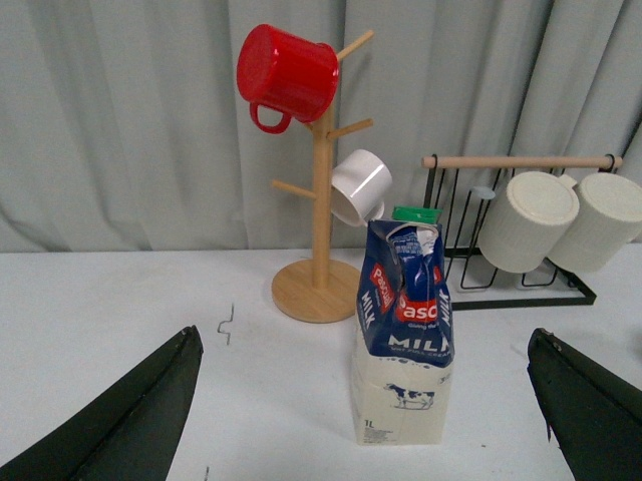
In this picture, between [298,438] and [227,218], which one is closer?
[298,438]

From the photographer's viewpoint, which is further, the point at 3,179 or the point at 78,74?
the point at 3,179

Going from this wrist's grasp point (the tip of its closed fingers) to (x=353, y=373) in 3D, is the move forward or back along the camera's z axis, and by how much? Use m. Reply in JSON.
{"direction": "forward", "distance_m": 0.243}

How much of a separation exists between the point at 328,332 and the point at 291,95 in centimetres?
26.1

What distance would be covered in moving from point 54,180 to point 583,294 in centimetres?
71.2

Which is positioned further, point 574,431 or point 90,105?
point 90,105

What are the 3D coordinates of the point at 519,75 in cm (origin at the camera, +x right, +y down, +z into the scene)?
(24.0, -20.7, 48.0)

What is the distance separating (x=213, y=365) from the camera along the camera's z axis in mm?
418

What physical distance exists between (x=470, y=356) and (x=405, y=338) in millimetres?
207

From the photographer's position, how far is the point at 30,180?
1.695ft

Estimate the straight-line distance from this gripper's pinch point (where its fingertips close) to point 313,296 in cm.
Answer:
40.0

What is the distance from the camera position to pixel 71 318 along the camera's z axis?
18.75 inches

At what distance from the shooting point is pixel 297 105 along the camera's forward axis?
35.8 cm

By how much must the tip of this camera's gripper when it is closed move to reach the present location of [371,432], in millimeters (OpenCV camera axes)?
(33, 134, 232)

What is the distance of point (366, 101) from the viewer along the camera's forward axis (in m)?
0.470

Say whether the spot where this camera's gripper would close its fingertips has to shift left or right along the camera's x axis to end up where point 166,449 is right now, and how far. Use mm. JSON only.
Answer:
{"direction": "left", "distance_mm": 41}

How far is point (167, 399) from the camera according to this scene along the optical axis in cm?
8.2

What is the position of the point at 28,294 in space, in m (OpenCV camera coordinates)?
(-0.379, 0.061, 0.513)

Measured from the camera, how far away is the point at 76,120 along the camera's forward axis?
47.4cm

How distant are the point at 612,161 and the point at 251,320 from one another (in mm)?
475

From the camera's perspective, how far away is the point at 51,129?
0.474m

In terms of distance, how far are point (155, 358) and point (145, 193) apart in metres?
0.495

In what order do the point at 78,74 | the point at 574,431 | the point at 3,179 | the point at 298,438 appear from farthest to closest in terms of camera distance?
the point at 3,179 → the point at 78,74 → the point at 298,438 → the point at 574,431

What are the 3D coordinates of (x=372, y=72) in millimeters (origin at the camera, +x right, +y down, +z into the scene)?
(58, -196, 449)

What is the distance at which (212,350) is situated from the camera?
17.18 inches

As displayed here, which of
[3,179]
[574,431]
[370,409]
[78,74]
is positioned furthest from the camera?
[3,179]

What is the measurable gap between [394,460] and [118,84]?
47.4 cm
